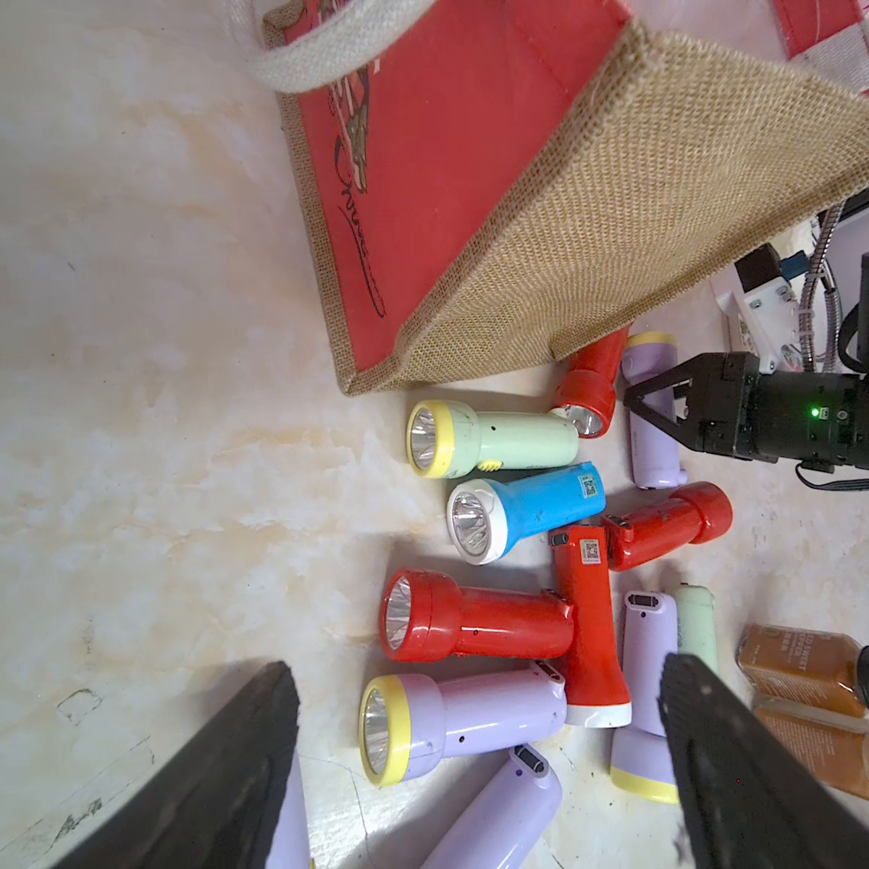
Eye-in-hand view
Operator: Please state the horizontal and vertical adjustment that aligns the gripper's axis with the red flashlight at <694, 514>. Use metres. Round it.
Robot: Right by 0.18 metres / down by 0.15 metres
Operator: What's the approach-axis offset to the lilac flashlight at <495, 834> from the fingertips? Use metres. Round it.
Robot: 0.07 metres
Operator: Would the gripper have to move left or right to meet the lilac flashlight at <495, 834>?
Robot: Right
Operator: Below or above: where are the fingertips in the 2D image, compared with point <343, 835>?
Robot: Above
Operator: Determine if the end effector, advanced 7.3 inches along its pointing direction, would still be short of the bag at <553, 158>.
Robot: No
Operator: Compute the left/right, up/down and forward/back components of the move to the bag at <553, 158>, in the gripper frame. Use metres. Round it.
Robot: Right by 0.02 metres / up by 0.09 metres / forward by 0.09 metres
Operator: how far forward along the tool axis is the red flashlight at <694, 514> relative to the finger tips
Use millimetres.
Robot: 253 millimetres
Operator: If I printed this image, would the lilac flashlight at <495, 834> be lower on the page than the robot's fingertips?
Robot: Yes
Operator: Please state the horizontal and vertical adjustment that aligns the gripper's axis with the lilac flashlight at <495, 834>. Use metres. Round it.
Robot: Right by 0.01 metres / down by 0.22 metres
